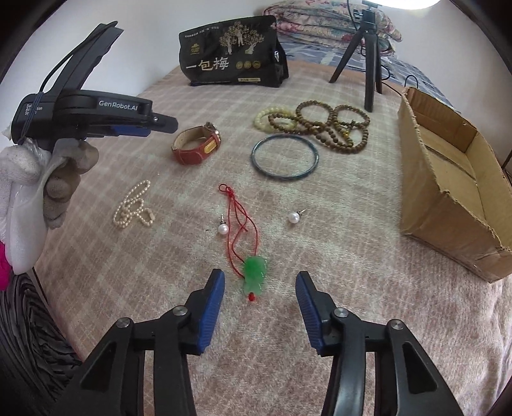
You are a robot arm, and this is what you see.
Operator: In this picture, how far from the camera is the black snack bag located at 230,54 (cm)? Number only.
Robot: 28.3
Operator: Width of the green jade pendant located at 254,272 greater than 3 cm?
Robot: no
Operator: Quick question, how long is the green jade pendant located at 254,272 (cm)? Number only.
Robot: 3.3
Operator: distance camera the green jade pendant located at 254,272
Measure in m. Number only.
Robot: 0.137
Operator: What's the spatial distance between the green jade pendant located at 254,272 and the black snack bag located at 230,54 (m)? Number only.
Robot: 0.400
